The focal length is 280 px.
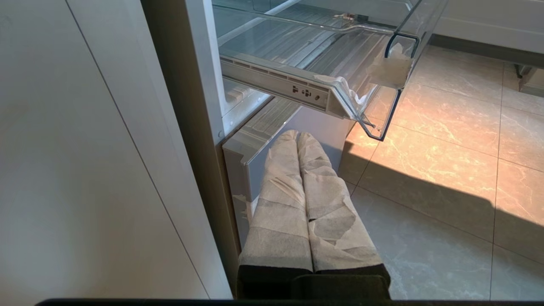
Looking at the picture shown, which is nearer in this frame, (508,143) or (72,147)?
(72,147)

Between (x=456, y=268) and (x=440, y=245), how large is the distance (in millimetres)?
106

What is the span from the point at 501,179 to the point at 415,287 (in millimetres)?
835

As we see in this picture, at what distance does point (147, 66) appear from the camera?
0.295m

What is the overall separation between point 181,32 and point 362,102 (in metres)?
0.248

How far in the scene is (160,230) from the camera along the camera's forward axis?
432 mm

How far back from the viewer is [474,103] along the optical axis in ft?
6.190

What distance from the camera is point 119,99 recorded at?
288 millimetres

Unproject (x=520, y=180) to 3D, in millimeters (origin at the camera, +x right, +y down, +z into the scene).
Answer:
(1293, 126, 1418)

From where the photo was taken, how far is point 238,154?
0.426 meters

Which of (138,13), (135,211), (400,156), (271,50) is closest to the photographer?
(138,13)

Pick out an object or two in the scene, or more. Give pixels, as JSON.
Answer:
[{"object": "drawer", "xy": [340, 63]}]

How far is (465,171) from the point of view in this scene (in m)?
1.462

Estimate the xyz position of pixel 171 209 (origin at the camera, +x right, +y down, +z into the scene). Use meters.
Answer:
(-0.156, 0.083, 0.433)

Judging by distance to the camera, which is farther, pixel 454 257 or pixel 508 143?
pixel 508 143

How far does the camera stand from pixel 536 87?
6.534 feet

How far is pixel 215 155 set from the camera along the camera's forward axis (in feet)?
1.449

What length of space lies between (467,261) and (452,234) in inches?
4.67
